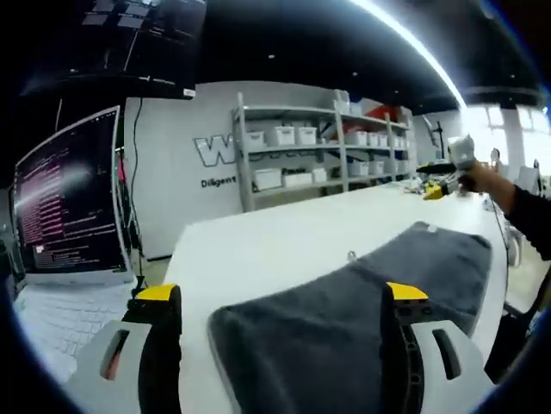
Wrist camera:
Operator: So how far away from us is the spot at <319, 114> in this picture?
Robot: ~2.53 metres
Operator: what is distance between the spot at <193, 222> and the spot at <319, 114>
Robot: ~2.49 metres
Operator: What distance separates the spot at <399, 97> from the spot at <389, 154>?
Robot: ~1.98 metres
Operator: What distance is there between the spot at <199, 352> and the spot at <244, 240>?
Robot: ~0.48 metres
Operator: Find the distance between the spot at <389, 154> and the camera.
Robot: ~3.71 metres
